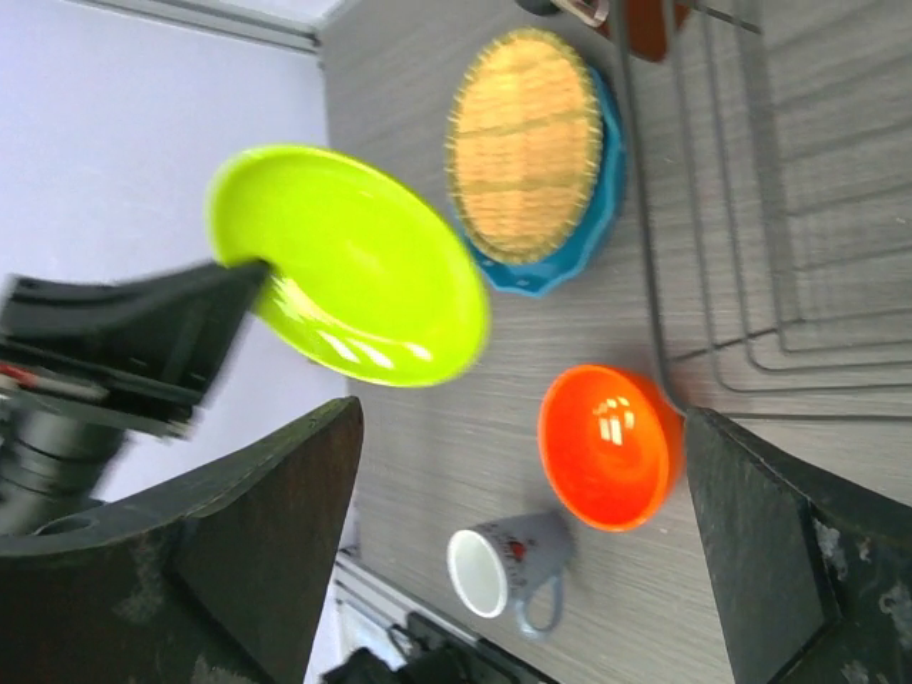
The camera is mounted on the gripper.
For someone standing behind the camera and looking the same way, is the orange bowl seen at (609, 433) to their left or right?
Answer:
Right
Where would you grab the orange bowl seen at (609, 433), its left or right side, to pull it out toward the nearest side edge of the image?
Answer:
Right
